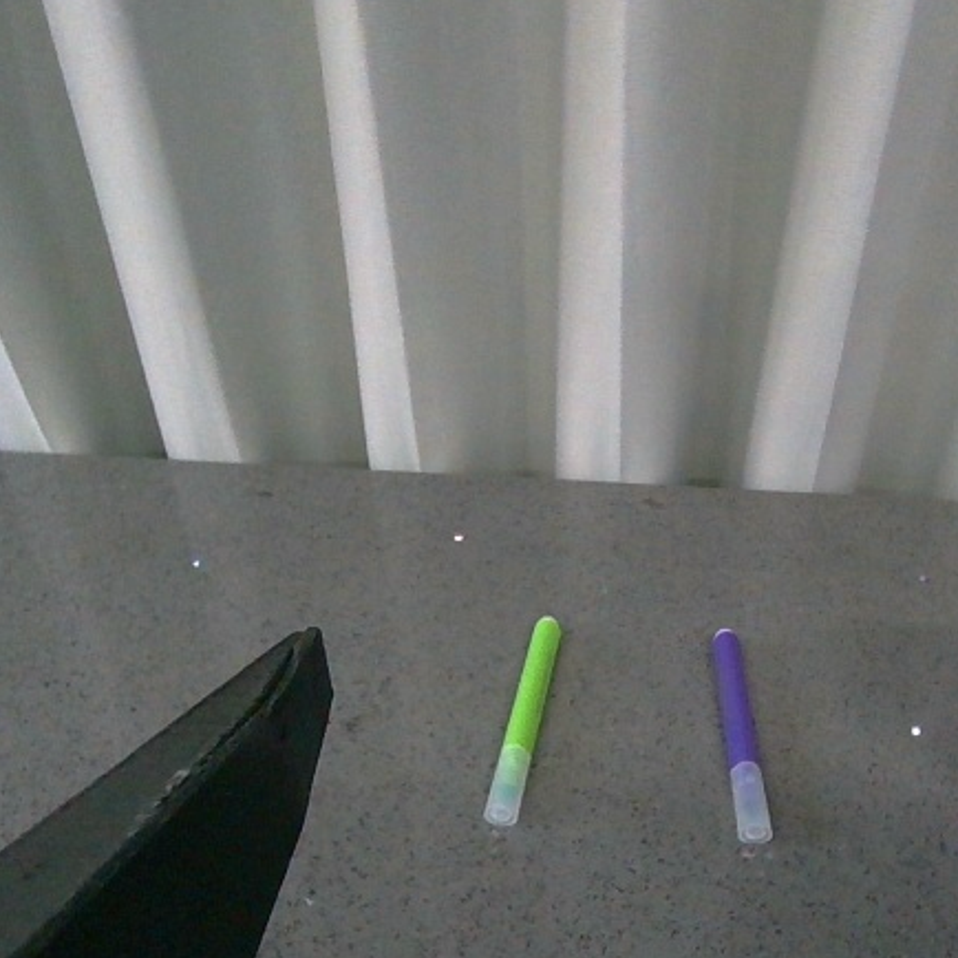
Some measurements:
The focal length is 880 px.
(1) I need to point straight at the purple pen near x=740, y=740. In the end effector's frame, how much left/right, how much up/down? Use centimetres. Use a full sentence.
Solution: To center the purple pen near x=740, y=740 on the tool axis, the gripper moves 6.5 centimeters right and 26.5 centimeters down.
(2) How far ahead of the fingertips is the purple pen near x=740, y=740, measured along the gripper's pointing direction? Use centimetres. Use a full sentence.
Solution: To be level with the purple pen near x=740, y=740, the gripper must still advance 24.2 centimeters.
